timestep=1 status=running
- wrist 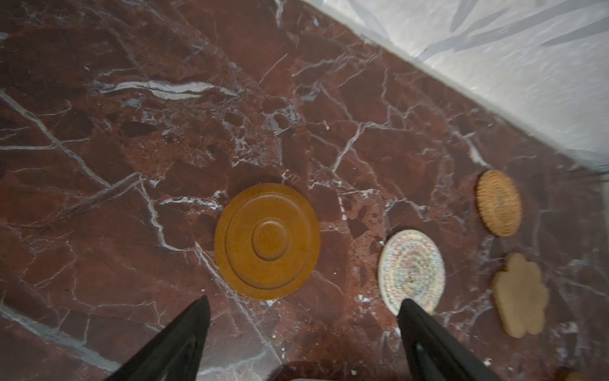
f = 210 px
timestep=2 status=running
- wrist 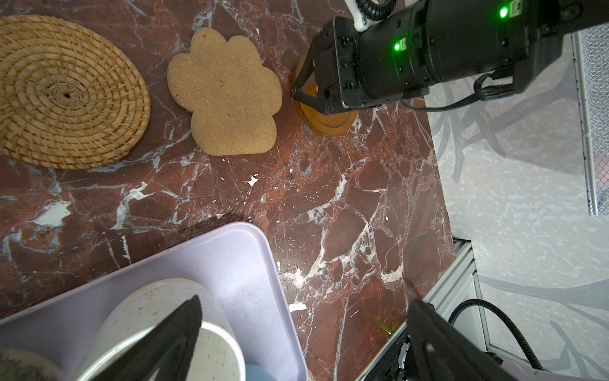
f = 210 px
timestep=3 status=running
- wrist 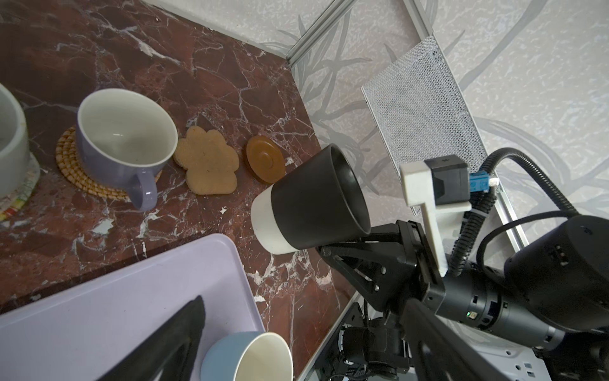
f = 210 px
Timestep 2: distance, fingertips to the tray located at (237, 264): 15.3 cm
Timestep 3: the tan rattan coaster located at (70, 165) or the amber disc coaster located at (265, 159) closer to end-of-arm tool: the tan rattan coaster
